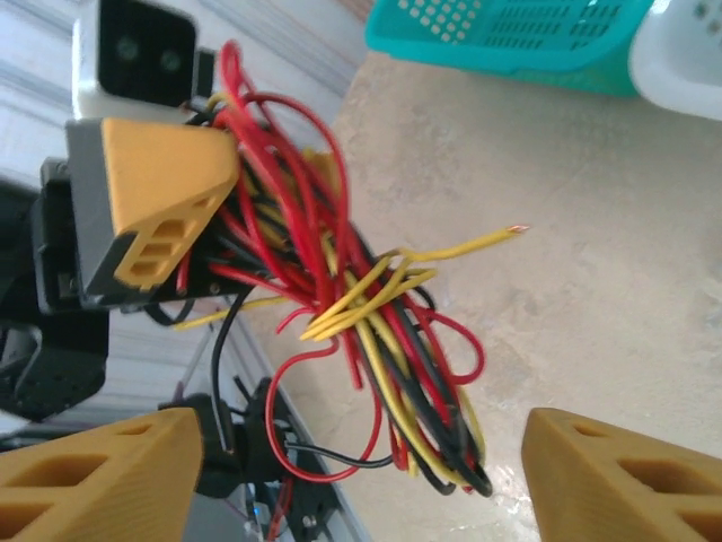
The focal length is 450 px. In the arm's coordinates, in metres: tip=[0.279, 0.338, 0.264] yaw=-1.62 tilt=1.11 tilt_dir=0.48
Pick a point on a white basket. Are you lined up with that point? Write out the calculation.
White basket: at (675, 61)
Going straight down, the gripper lands at: (675, 454)
Error right in the image ≈ 0.066 m
Error up in the image ≈ 0.171 m
Image right, in the arm's axes = (cos(yaw), sin(yaw)) = (cos(-1.62), sin(-1.62)) = (-0.049, -0.999)
Image up, in the arm's axes = (-sin(yaw), cos(yaw)) = (0.999, -0.049)
Move = error right × image right + error up × image up = 0.066 × (-0.049, -0.999) + 0.171 × (0.999, -0.049) = (0.168, -0.074) m
Target = tip + move = (0.279, 0.338) + (0.168, -0.074) = (0.447, 0.264) m
Distance to move = √(0.168² + (-0.074)²) = 0.184 m
Lined up (within 0.02 m)? 0.184 ≥ 0.02, so no
